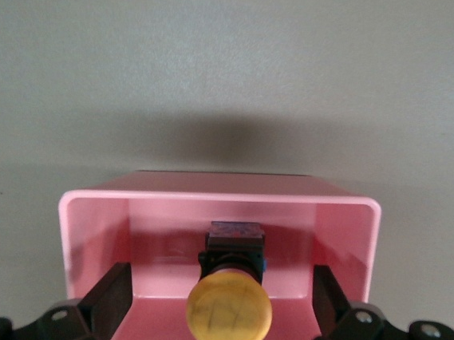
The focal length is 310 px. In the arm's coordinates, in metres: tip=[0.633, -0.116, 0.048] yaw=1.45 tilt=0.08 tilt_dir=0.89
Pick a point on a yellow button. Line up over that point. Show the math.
Yellow button: pixel (229, 312)
Where the gripper would land: (225, 272)
Error right in the image ≈ 0.001 m
Error up in the image ≈ -0.001 m
Image right, in the arm's axes = (cos(yaw), sin(yaw)) = (cos(1.45), sin(1.45)) = (0.121, 0.993)
Image up, in the arm's axes = (-sin(yaw), cos(yaw)) = (-0.993, 0.121)
Move = error right × image right + error up × image up = 0.001 × (0.121, 0.993) + (-0.001) × (-0.993, 0.121) = (0.001, 0.001) m
New position = tip + move = (0.633, -0.116) + (0.001, 0.001) = (0.634, -0.115) m
Length of the move = √(0.001² + 0.001²) = 0.001 m
Lined up before moving (within 0.02 m)? 0.001 < 0.02, so yes
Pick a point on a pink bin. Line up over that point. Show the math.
Pink bin: pixel (371, 239)
Where the gripper would land: (225, 272)
Error right in the image ≈ 0.071 m
Error up in the image ≈ 0.024 m
Image right, in the arm's axes = (cos(yaw), sin(yaw)) = (cos(1.45), sin(1.45)) = (0.121, 0.993)
Image up, in the arm's axes = (-sin(yaw), cos(yaw)) = (-0.993, 0.121)
Move = error right × image right + error up × image up = 0.071 × (0.121, 0.993) + 0.024 × (-0.993, 0.121) = (-0.015, 0.073) m
New position = tip + move = (0.633, -0.116) + (-0.015, 0.073) = (0.618, -0.043) m
Length of the move = √((-0.015)² + 0.073²) = 0.075 m
Lined up before moving (within 0.02 m)? 0.075 ≥ 0.02, so no
